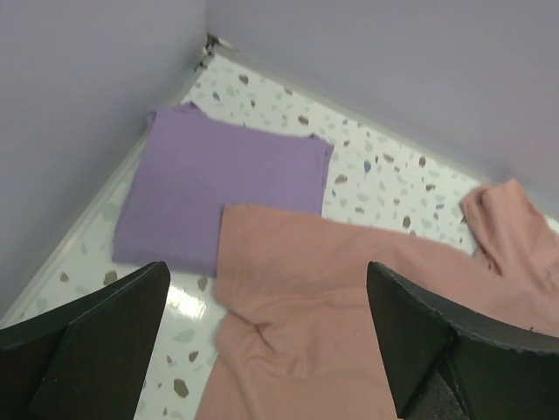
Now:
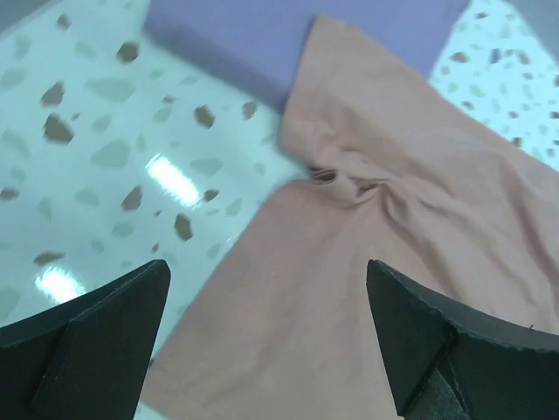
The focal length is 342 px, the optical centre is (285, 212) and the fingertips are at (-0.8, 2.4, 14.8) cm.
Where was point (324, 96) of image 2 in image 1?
[241, 259]
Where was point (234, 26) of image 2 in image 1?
[172, 237]
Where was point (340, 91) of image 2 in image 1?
[251, 252]
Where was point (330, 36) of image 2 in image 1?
[236, 217]
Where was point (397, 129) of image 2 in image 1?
[305, 259]
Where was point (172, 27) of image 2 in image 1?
[130, 252]
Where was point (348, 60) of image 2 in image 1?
[252, 228]
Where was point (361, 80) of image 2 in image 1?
[265, 238]
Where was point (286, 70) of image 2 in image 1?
[213, 252]
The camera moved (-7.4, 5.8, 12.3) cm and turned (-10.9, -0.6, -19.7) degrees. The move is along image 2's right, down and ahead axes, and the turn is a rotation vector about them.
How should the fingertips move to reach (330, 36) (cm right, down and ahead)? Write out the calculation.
In image 1: (236, 217)
Lens distortion: small
Without the rotation = (236, 217) rotated by (10.9, 0.6, 19.7) degrees = (251, 136)
Disparity in y = 136 − 36 = 100 px
Pixels from centre = 136 − 212 = -76 px
Depth = (focal length × move down − pixels from centre × move ahead) ÷ disparity = (342 × 5.8 − (-76) × 12.3) ÷ 100 = (1983.6 − (-934.8)) ÷ 100 = 2918.4 ÷ 100 = 29.2 cm
Right of the camera ≈ 3.9 cm
Down from the camera ≈ -15.2 cm
Offset = (right, down, depth) − fingertips = (3.9, -15.2, 29.2) − (-0.8, 2.4, 14.8) = (4.7, -17.6, 14.4) cm
Between the fingers? no
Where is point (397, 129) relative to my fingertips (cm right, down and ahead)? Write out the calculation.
In image 1: (305, 259)
Lens distortion: small
Without the rotation = (305, 259) rotated by (10.9, 0.6, 19.7) degrees = (303, 199)
Disparity in x = 303 − 397 = -94 px
Pixels from centre = 303 − 285 = 18 px
Depth = (focal length × move right − pixels from centre × move ahead) ÷ disparity = (342 × (-7.4) − 18 × 12.3) ÷ (-94) = (-2530.8 − 221.4) ÷ (-94) = -2752.2 ÷ (-94) = 29.3 cm
Right of the camera = (x − centre x) × depth ÷ focal length = (397 − 285) × 29.3 ÷ 342 = 9.6 cm
Down from the camera = (y − centre y) × depth ÷ focal length = (129 − 212) × 29.3 ÷ 342 = -7.1 cm
Offset = (right, down, depth) − fingertips = (9.6, -7.1, 29.3) − (-0.8, 2.4, 14.8) = (10.4, -9.5, 14.5) cm
Between the fingers? no
